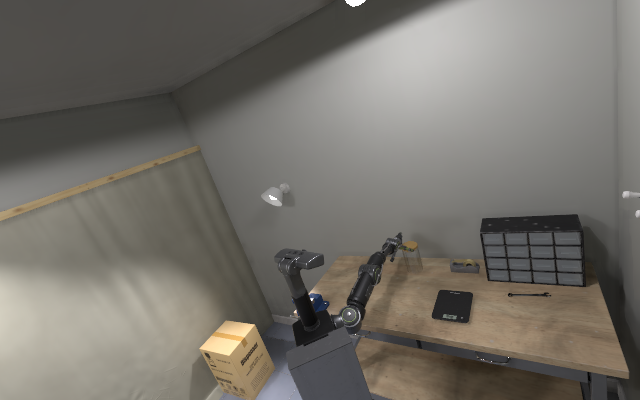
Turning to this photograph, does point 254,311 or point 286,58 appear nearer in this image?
point 286,58

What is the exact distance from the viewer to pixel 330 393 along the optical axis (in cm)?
105.5

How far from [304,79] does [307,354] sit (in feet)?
5.098

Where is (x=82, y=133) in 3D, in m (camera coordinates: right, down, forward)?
(-1.620, -0.454, 2.030)

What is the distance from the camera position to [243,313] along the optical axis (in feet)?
9.612

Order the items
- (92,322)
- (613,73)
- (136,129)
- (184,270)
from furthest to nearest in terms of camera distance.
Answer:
1. (184,270)
2. (136,129)
3. (92,322)
4. (613,73)

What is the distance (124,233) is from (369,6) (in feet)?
7.092

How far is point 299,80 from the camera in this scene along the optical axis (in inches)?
74.97

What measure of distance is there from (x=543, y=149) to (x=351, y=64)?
1068 millimetres

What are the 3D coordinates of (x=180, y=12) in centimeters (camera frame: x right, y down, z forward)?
(-53.3, -71.7, 113.8)

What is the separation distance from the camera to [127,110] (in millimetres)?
2274

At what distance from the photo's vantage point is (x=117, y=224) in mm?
2114

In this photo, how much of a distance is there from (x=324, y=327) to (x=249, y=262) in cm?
203.5

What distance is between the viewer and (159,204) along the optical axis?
236.9 cm

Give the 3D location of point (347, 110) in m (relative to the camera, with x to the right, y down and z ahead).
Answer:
(0.169, -0.549, 1.826)

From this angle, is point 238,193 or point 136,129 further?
point 238,193

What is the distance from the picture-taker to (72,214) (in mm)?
1909

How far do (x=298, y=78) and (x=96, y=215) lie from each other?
1636 millimetres

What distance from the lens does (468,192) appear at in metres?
1.668

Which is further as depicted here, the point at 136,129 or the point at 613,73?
the point at 136,129

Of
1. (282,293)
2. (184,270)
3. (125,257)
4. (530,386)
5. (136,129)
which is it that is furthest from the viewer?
(282,293)

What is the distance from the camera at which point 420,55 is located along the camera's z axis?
4.937 ft

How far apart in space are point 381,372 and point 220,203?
1.948m
